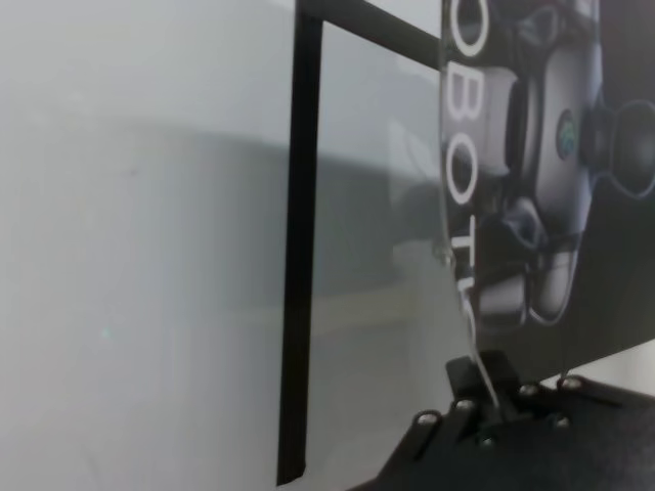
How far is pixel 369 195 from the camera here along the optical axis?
0.903 feet

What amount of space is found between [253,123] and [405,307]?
0.397ft

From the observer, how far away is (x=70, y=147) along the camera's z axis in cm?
18.6

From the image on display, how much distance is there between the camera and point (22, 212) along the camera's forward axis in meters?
0.18

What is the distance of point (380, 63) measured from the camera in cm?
27.2

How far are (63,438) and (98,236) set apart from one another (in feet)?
0.21

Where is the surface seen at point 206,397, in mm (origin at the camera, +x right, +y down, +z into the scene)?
(-47, 51, 226)

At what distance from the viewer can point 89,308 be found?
0.20 m

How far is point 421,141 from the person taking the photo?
0.972 feet

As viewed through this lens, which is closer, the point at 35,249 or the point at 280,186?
the point at 35,249

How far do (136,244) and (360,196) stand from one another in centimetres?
10.5

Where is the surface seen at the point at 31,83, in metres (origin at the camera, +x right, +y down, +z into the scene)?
(-0.087, -0.050, 0.177)

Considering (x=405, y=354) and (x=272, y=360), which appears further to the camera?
(x=405, y=354)

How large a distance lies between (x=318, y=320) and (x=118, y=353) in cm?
8.7

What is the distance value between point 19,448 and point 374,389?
15.3 cm

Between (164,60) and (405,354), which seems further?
(405,354)

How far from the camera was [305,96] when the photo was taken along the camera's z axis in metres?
0.24

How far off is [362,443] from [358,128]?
14.4cm

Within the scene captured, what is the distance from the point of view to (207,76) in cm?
21.5

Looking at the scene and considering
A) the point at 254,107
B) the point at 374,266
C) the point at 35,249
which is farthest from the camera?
the point at 374,266

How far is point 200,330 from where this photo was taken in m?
0.22

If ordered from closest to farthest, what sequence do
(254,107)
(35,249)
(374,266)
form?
(35,249) → (254,107) → (374,266)

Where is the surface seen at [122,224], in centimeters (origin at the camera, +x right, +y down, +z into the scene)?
(-6.9, -1.1, 20.0)
